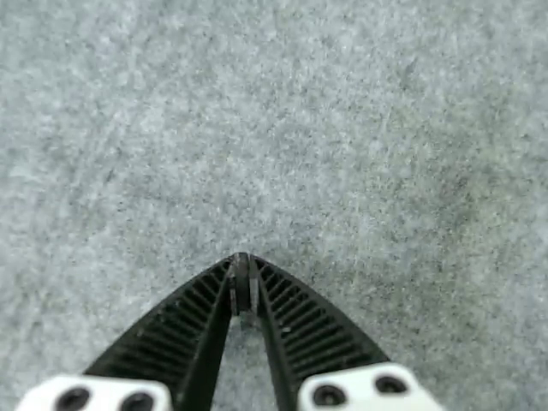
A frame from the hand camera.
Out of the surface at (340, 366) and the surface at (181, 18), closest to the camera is the surface at (340, 366).
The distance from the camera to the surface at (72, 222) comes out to 13.2 centimetres.
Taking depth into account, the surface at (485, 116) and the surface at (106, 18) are 13.9 centimetres apart.
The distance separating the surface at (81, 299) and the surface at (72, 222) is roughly 2.6 centimetres.
